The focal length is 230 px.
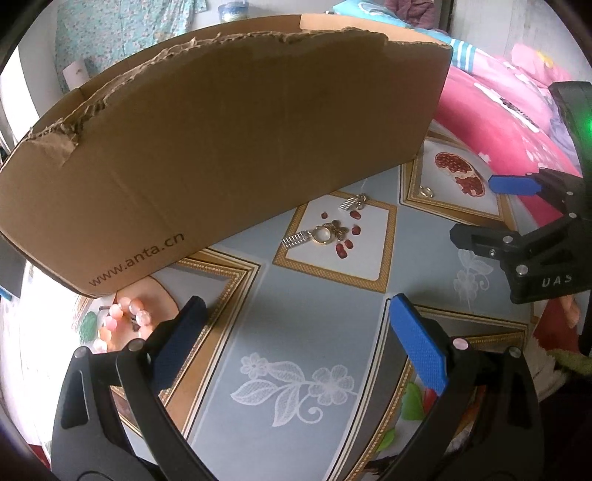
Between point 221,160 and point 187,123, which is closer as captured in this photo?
point 187,123

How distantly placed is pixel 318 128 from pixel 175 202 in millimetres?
80

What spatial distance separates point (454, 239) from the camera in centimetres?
13.3

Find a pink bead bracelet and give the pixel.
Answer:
(122, 321)

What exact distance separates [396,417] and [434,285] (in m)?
0.081

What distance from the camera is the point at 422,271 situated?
0.411 feet

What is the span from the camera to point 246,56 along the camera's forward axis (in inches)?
2.43

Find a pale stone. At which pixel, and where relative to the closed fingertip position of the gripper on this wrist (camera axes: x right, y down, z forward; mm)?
(321, 235), offset (15, -35, 10)

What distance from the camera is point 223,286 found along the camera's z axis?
0.123 meters

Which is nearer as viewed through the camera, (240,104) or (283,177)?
(240,104)

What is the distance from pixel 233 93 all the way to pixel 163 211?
2.54 inches

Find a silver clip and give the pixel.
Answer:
[296, 238]

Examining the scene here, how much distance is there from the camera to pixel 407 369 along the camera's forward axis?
95 millimetres

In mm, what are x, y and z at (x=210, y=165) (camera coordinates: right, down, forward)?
(-39, -32, 94)

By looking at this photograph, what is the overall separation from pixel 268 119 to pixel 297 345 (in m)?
0.108

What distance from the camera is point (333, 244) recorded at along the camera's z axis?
137mm

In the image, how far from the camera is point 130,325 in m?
0.106

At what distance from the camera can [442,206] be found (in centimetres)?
15.4

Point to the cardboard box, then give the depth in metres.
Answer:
(237, 148), 0.094 metres

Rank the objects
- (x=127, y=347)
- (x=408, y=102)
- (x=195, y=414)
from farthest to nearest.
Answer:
(x=408, y=102) > (x=195, y=414) > (x=127, y=347)

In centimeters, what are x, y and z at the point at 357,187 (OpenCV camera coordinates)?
(4.5, -3.7, 16.4)
